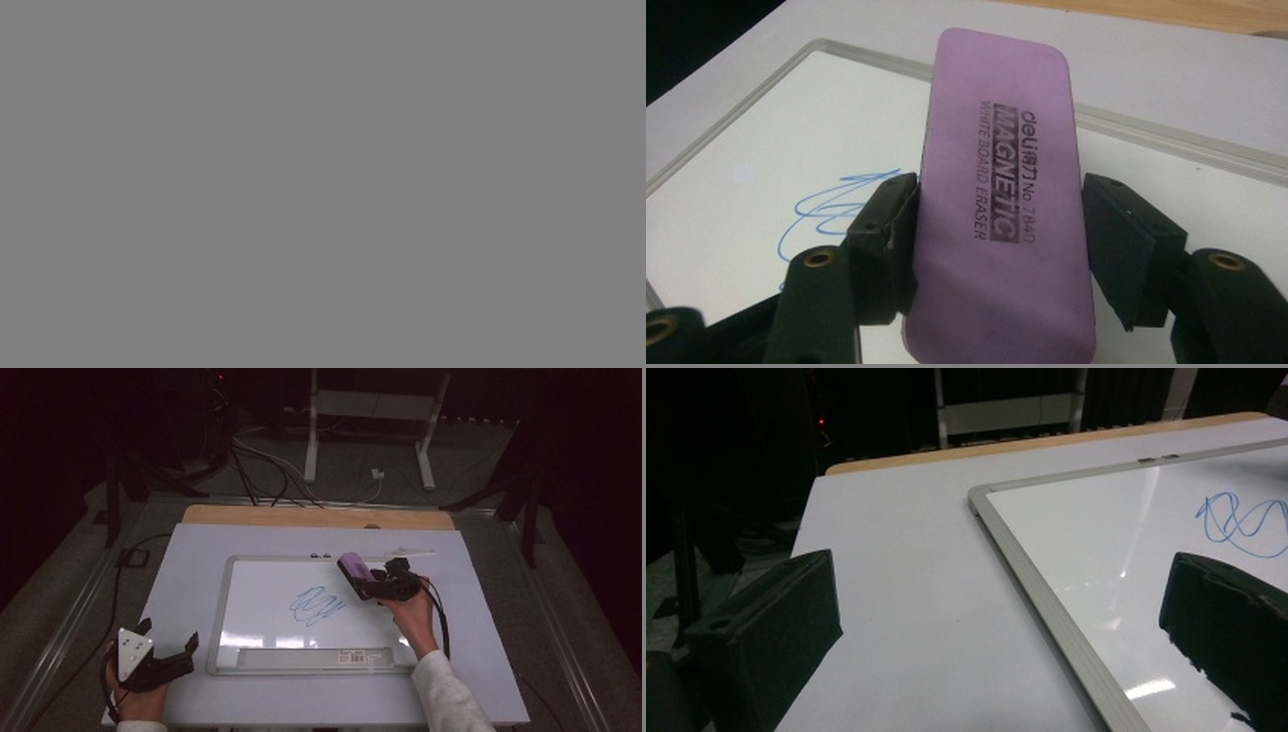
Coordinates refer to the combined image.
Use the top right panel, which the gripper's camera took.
Estimate the camera's range to the scribble at <828, 208>. Measure in mm. No need to be exact. Close to 222 millimeters.
Is point <1074, 242> or is point <889, 85> the farther one from the camera? Point <889, 85>, I'd say.
Along the viewing direction, how far away is point <1173, 108>? Measure in mm. No need to be exact. Close to 208 millimeters.
Judging by depth only, is the eraser at <995, 114> nearer to the viewer than point <1218, 160>? yep
How far away from the viewer does point <724, 31> sit? Measure in mm. No need to be exact. About 523 millimeters from the camera.
If I'm looking through this camera, how far away is point <1202, 180>? Measure in mm. No need to be exact. It's about 168 millimeters away.
